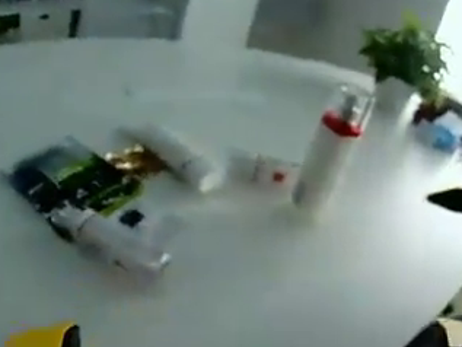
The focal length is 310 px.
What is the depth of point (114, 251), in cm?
24.3
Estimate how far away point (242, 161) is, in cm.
41.6
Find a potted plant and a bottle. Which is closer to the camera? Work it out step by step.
Potted plant: at (407, 61), depth ≈ 86.0 cm
Bottle: at (341, 124), depth ≈ 30.1 cm
Comparison: 30.1 < 86.0
Closer to the camera: bottle
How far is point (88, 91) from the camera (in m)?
0.524
